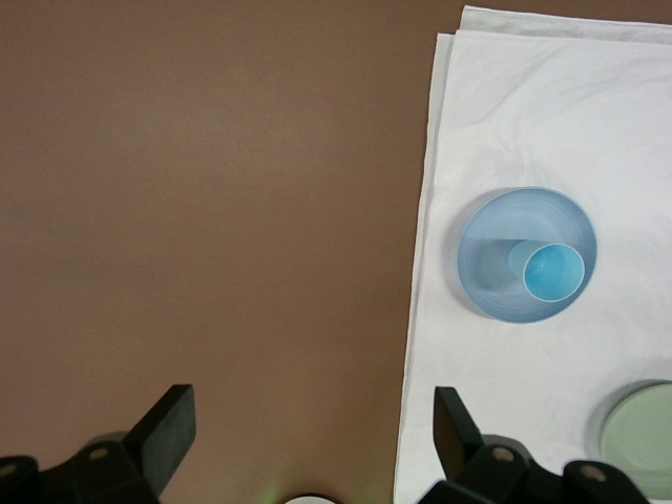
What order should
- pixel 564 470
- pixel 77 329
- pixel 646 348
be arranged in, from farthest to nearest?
pixel 77 329 > pixel 646 348 > pixel 564 470

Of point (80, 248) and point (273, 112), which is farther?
point (80, 248)

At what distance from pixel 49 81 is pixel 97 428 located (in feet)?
1.841

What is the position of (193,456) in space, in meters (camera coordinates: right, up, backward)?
(-0.250, -0.342, -0.693)

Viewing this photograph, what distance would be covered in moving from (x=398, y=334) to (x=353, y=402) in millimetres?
138

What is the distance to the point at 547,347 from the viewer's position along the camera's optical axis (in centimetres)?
62.5

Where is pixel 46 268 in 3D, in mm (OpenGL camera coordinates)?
(-466, -19, -642)

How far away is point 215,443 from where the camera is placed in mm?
686

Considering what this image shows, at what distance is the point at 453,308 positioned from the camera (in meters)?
0.621

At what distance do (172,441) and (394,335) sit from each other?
52.7 centimetres

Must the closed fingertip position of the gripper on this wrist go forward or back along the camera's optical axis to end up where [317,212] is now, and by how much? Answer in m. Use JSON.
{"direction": "forward", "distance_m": 0.442}

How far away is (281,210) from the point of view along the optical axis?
608 millimetres

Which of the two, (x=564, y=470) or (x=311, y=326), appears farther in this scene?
(x=311, y=326)

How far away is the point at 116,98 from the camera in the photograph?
1.928ft

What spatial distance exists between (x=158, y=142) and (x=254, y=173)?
0.150m

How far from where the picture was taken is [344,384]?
0.655 m

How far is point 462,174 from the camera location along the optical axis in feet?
1.910

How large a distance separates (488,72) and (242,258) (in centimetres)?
44.3

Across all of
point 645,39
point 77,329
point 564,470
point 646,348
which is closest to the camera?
point 564,470

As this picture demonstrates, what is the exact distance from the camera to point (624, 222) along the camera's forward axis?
584 mm

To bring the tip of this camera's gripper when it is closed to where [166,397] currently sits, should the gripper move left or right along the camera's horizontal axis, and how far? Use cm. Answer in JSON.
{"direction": "left", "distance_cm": 4.9}

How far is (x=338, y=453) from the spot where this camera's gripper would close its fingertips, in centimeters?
58.0

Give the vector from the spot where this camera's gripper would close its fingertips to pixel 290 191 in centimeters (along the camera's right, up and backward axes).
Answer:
(-6.2, 15.8, -43.8)

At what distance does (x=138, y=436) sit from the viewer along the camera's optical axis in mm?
116

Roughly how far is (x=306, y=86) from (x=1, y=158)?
475 millimetres

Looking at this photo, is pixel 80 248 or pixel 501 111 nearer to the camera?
pixel 501 111

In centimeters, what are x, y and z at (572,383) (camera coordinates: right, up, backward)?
(36.7, -20.0, -63.4)
